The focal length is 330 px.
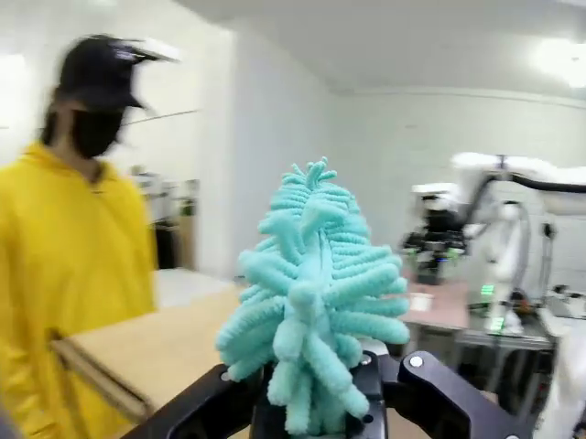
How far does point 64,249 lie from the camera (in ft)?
1.609

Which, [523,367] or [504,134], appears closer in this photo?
[523,367]

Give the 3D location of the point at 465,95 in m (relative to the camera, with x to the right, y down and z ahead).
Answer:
(1.649, -1.403, 2.801)

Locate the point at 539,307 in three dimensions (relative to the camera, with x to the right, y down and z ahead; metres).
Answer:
(1.569, 0.468, 1.729)

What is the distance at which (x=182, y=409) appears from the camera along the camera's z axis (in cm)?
8.5

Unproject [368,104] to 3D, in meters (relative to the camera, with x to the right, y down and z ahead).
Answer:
(0.723, -1.388, 3.243)

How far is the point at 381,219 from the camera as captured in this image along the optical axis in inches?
129.62

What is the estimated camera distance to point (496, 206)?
1.519 m

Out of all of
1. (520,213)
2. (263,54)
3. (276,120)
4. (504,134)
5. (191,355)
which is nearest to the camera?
(191,355)

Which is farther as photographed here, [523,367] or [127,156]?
[127,156]

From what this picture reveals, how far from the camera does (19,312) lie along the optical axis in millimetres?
429

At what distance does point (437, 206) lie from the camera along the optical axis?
2.193 feet

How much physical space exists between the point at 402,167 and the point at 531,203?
4.333ft

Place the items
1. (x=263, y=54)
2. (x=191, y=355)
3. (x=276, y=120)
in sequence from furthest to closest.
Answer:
1. (x=276, y=120)
2. (x=263, y=54)
3. (x=191, y=355)

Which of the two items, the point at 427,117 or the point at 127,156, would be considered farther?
the point at 127,156

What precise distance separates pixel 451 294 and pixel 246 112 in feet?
5.980

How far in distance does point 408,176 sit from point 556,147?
5.189 feet

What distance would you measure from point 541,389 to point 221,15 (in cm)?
298.4

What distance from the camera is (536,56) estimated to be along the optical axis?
1.729m

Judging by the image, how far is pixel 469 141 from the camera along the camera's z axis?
2.833 meters

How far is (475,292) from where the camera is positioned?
2.323m

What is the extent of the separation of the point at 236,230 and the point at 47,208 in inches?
63.35

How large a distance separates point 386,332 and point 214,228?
79.31 inches
